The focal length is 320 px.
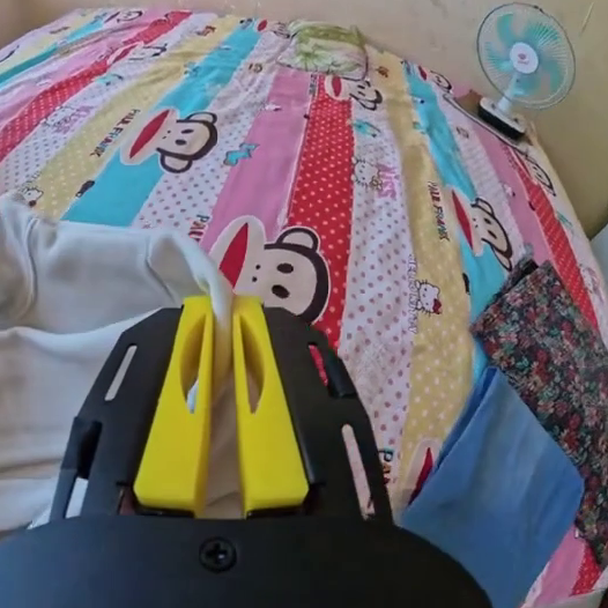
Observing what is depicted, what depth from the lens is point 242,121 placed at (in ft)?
2.161

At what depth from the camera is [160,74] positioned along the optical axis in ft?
2.280

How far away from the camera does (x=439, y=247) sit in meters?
0.601

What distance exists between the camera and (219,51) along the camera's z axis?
0.852m

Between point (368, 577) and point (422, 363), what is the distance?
45.9cm

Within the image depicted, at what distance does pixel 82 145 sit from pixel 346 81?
80.1 cm

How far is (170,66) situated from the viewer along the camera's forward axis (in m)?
0.731

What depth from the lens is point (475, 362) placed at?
0.498 meters

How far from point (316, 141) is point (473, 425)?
0.615 m

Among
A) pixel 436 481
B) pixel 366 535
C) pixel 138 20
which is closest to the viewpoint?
pixel 366 535

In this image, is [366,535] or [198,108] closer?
[366,535]

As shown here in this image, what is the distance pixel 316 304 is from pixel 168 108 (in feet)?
1.874

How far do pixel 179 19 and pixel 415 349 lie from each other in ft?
4.859

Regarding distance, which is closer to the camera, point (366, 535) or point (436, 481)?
point (366, 535)

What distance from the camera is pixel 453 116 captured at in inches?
39.17

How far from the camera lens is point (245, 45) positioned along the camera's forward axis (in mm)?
919

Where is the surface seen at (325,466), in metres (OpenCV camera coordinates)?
(0.006, 0.035, 0.067)

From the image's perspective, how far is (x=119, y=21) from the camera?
2.911ft

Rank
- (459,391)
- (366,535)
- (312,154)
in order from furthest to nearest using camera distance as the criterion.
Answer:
(312,154)
(459,391)
(366,535)

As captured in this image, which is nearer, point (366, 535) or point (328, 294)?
point (366, 535)

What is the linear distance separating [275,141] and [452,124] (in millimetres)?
688

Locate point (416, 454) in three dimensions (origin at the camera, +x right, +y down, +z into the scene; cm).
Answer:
(15.7, 19.4, 40.0)

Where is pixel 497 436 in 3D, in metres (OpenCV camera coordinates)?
(0.289, 0.183, 0.416)
